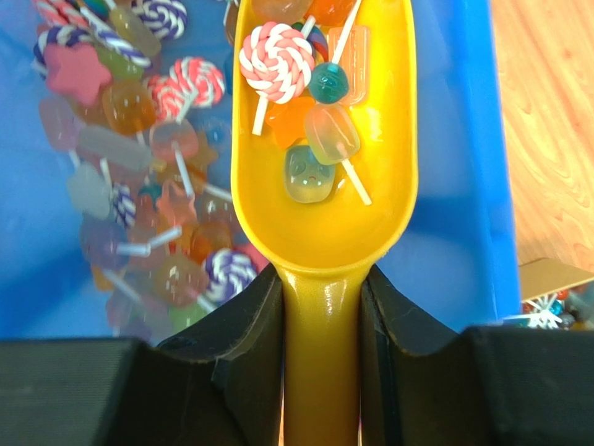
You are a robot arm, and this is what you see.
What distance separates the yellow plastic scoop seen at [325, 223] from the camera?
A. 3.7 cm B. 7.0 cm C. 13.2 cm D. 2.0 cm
C.
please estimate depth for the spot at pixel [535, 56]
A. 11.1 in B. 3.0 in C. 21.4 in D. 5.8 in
A.
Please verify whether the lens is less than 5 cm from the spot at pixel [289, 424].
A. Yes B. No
B.
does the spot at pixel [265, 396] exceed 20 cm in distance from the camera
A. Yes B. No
B.
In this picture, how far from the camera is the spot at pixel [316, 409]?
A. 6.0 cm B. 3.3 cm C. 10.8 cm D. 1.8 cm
C.
